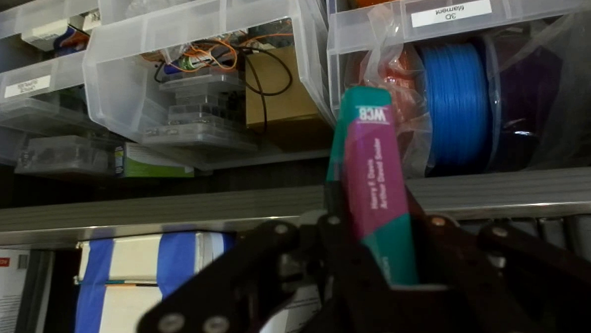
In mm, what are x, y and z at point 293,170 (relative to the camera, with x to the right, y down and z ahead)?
(-3, 8, 648)

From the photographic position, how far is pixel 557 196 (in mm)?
246

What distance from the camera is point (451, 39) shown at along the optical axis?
1.532ft

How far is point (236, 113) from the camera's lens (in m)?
0.602

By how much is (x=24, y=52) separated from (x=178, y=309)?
762 mm

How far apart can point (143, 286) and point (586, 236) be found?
1.351ft

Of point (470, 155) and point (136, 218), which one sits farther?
point (470, 155)

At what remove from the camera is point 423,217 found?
0.425ft

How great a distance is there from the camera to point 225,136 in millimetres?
532

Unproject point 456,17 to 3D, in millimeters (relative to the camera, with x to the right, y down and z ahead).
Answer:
(172, -159, 386)

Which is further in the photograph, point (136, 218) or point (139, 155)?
point (139, 155)

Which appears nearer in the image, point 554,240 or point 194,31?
point 554,240

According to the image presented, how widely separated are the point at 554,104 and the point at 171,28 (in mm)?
419

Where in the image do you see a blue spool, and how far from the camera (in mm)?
(457, 108), 427 mm

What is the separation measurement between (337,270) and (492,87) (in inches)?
15.36

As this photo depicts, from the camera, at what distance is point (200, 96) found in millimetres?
549

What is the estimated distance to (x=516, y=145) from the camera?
1.348ft

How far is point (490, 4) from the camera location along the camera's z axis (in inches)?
14.90
